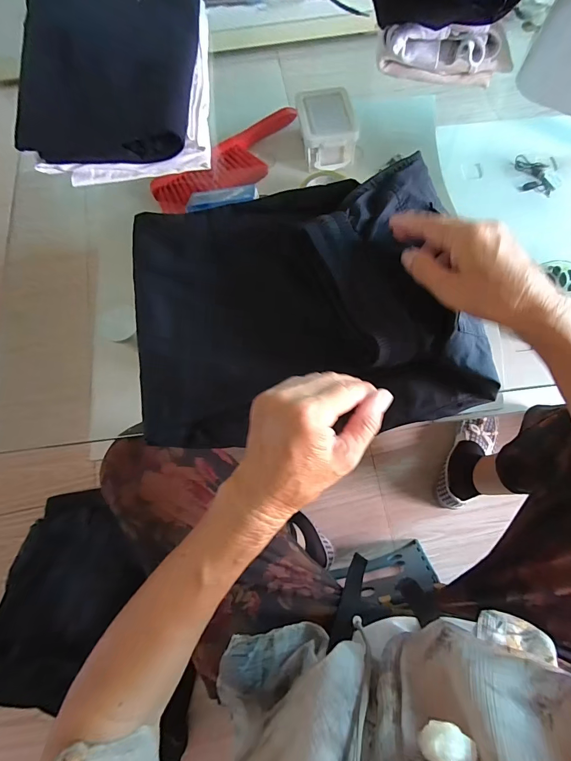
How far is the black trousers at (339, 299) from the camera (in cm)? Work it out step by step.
Endpoints: (141, 421), (491, 345)
Real span ≈ 37.5 cm
Apparent span = sqrt((491 - 141)^2 + (421 - 345)^2) = 358 px
Focal length ≈ 360 px
Depth = focal length * real span / apparent span = 360 * 37.5 / 358 = 37.7 cm
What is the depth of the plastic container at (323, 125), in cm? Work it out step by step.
Endpoints: (327, 88), (327, 170)
Real span ≈ 14.8 cm
Apparent span = 170 - 88 = 82 px
Depth = focal length * real span / apparent span = 360 * 14.8 / 82 = 65.0 cm
